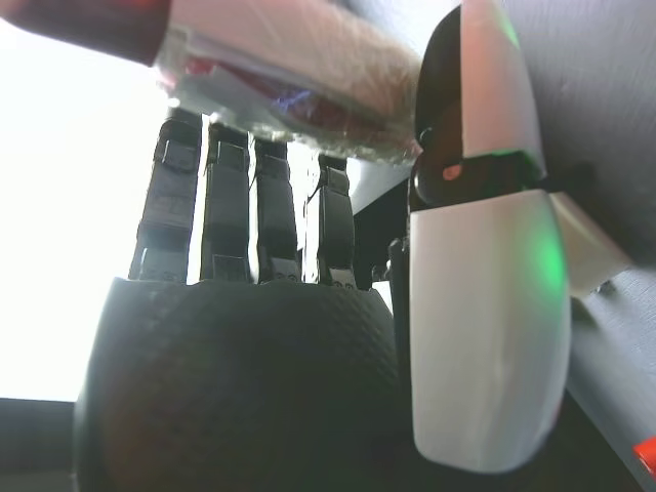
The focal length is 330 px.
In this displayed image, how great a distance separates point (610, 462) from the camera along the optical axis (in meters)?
0.552
